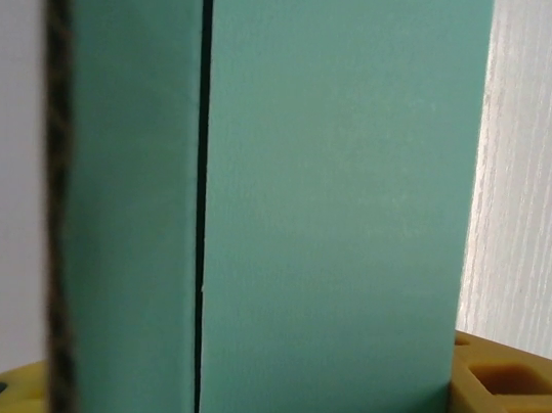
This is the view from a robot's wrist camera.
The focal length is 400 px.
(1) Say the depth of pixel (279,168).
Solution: 5.8 centimetres
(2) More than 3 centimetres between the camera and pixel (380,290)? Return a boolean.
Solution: true
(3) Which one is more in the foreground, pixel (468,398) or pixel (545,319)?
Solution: pixel (468,398)
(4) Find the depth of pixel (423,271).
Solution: 6.0 centimetres
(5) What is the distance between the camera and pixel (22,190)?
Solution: 15.2 centimetres
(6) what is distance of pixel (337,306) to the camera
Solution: 6.1 centimetres
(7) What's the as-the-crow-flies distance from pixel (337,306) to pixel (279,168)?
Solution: 2.3 centimetres
